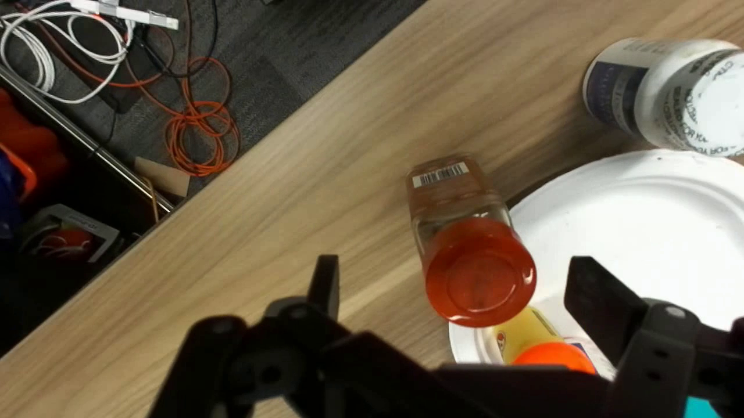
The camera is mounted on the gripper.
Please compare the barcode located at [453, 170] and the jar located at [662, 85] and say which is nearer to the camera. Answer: jar
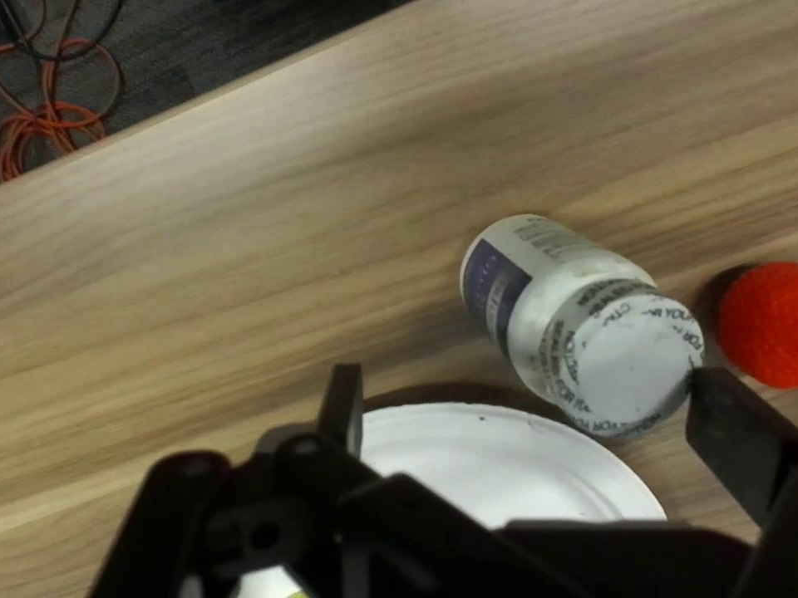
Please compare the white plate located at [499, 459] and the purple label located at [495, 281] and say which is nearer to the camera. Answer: purple label
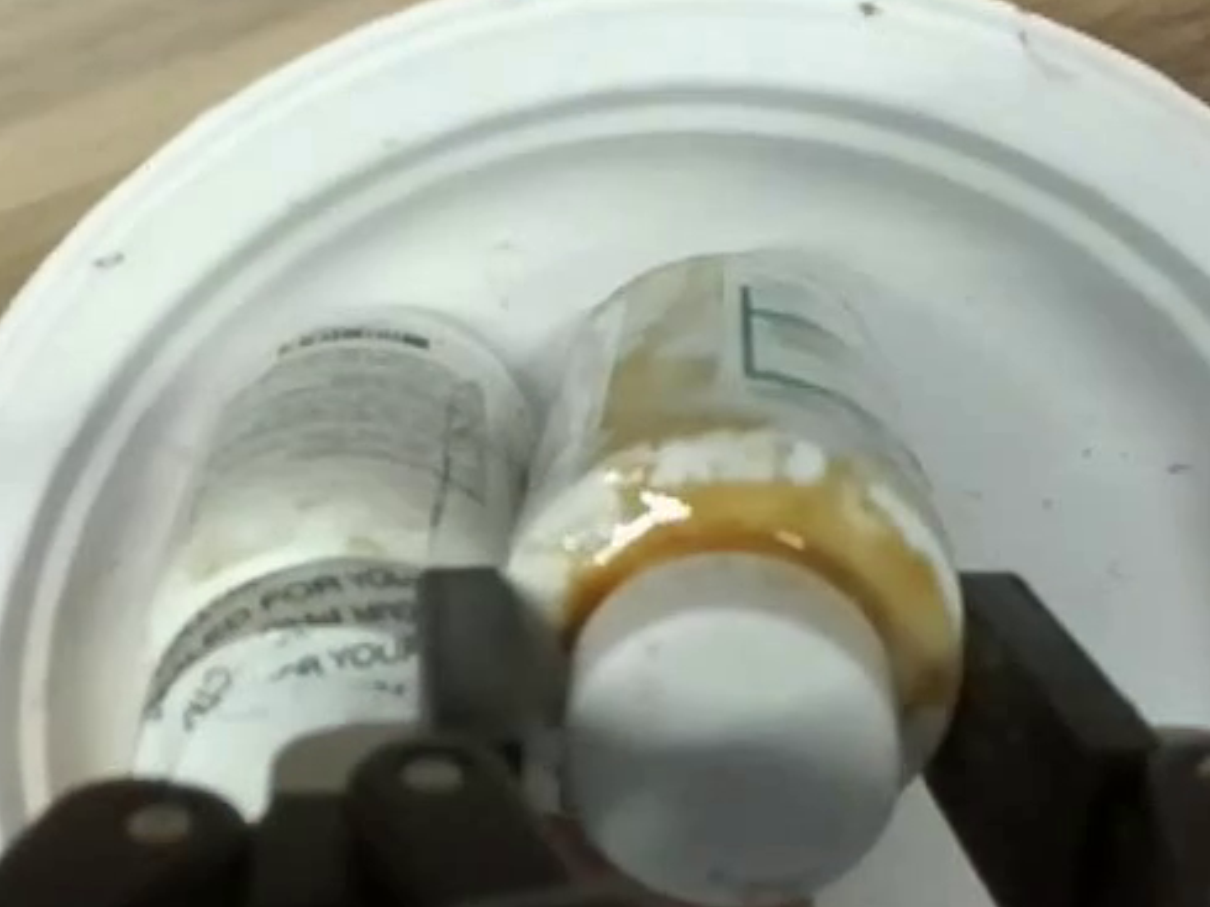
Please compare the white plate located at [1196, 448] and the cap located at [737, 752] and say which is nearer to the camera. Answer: cap
